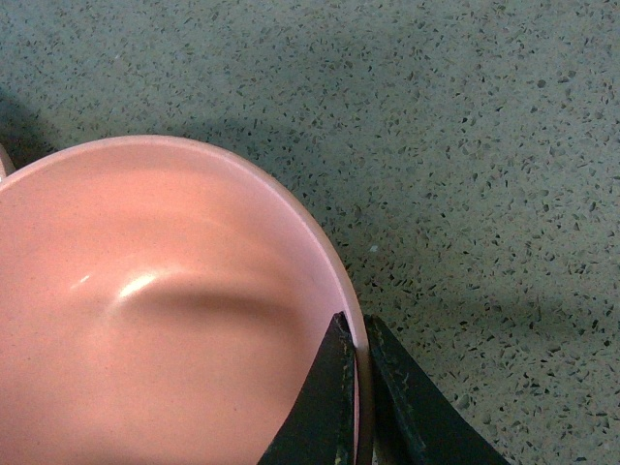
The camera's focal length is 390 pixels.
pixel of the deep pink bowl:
(146, 321)
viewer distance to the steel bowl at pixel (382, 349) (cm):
Not visible
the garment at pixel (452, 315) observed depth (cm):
Not in frame
